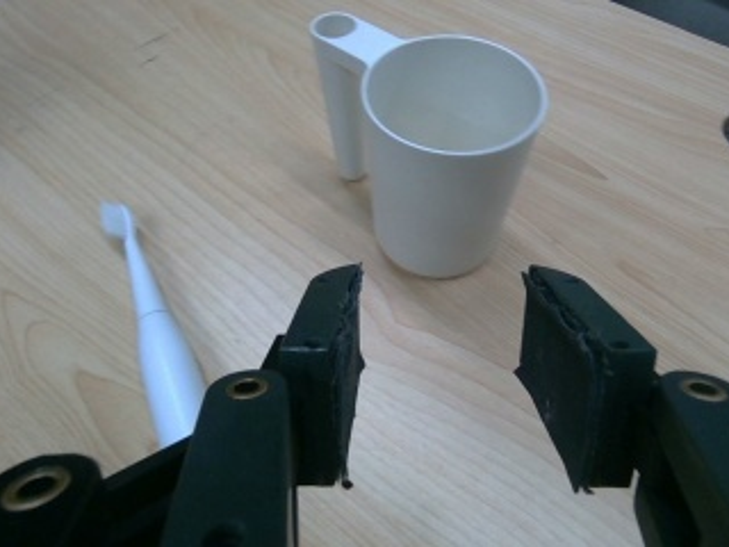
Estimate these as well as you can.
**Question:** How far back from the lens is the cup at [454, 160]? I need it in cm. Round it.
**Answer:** 18

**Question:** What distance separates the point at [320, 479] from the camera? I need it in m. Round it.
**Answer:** 0.08

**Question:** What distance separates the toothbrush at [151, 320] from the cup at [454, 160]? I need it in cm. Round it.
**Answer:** 16

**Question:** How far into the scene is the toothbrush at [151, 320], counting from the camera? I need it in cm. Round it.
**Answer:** 24

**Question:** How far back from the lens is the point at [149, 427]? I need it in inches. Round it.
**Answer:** 9

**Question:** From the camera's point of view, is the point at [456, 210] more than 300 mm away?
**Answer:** no

